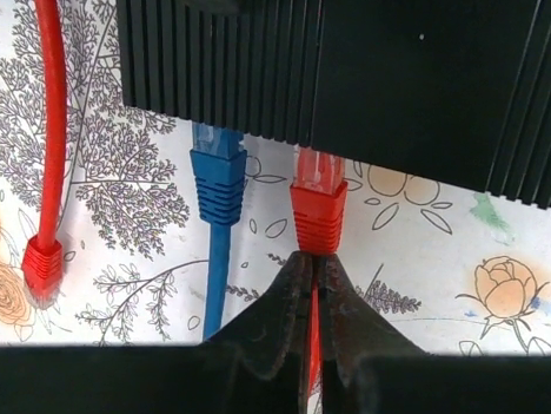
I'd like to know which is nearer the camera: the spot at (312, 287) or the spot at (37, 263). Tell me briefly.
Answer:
The spot at (312, 287).
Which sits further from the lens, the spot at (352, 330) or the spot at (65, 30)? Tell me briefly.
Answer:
The spot at (65, 30) is further away.
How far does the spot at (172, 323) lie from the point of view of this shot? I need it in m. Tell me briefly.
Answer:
I'd say 0.200 meters.
